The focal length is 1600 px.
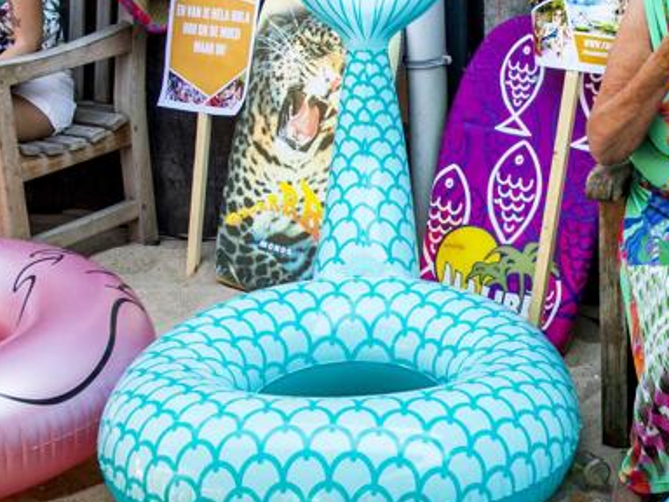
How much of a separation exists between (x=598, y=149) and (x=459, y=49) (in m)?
1.80

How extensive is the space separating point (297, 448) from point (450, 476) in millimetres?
323

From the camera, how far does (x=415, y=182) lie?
5439 millimetres

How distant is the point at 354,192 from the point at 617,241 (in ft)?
2.36

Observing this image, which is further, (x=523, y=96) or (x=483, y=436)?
(x=523, y=96)

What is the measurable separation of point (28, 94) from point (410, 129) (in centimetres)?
128

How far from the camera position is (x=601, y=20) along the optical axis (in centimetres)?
463

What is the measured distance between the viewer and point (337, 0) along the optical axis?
415cm

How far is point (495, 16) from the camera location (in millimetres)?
5324

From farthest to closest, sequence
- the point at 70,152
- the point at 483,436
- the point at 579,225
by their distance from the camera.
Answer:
the point at 70,152 > the point at 579,225 > the point at 483,436

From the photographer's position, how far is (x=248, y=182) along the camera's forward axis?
544 centimetres

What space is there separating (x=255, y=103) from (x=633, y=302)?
2.06 meters

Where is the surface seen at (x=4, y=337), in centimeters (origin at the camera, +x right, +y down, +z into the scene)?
(-85, 23, 443)

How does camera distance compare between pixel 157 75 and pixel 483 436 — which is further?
pixel 157 75

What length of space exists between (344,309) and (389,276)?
0.52ft

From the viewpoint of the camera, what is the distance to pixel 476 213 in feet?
16.3

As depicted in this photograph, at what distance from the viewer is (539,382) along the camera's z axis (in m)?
3.64

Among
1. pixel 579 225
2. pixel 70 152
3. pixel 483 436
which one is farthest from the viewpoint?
pixel 70 152

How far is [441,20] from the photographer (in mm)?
5279

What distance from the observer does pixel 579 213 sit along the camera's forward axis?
4749mm

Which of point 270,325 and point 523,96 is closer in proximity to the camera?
point 270,325

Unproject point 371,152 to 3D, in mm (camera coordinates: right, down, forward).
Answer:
(100, -258, 4251)

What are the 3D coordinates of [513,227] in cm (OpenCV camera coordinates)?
(54, -7, 490)
